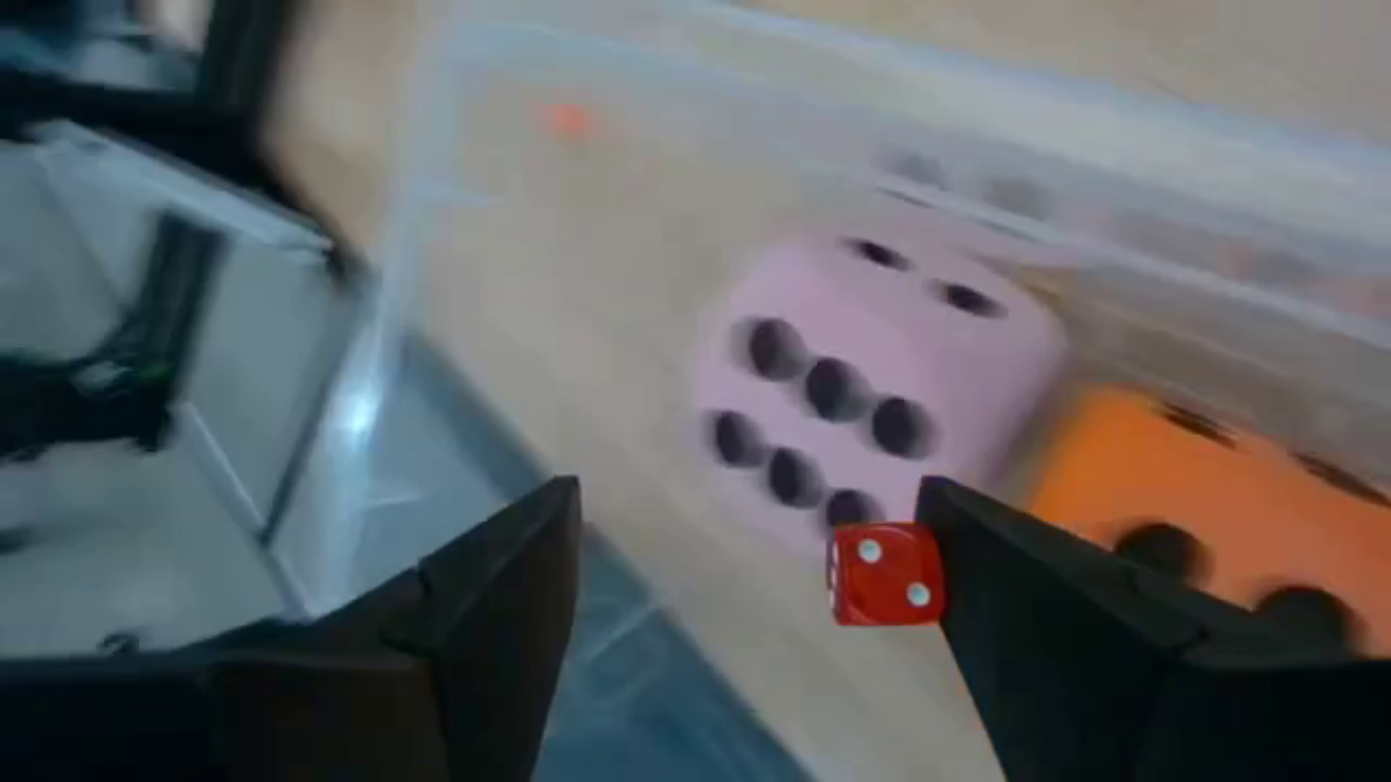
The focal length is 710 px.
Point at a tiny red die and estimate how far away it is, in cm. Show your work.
Position in the image: (883, 576)
Endpoints: (831, 573), (944, 573)
Apparent size = 944 - 831 = 113 px
True size ≈ 1.5 cm
Depth = focal length * true size / apparent size = 710 * 1.5 / 113 = 9.4 cm
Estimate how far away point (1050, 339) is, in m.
0.144
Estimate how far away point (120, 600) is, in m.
2.727
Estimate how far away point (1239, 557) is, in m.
0.128
